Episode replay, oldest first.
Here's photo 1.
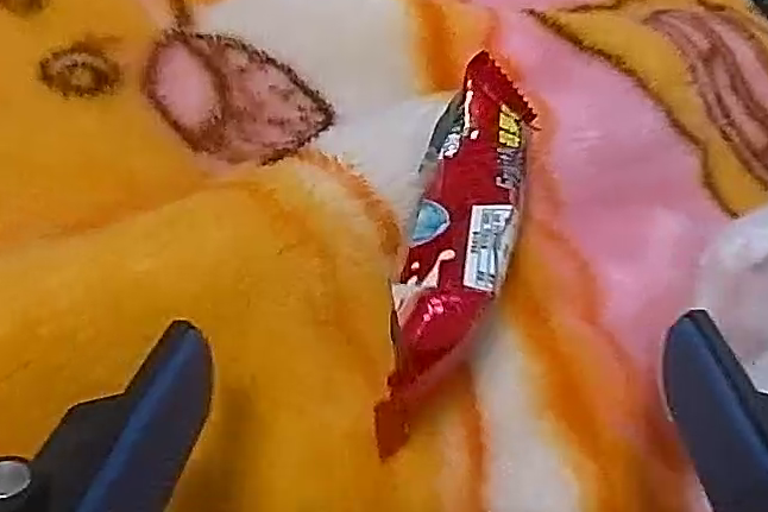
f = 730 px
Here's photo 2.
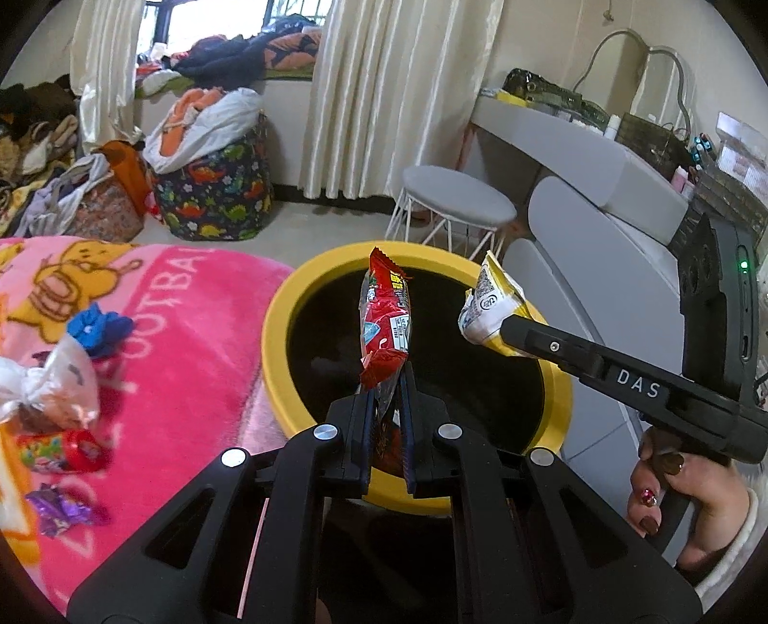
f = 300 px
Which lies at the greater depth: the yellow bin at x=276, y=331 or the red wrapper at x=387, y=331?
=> the yellow bin
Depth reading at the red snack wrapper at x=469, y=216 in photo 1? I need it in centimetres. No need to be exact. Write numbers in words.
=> sixteen centimetres
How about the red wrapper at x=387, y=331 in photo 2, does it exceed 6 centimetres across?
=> no
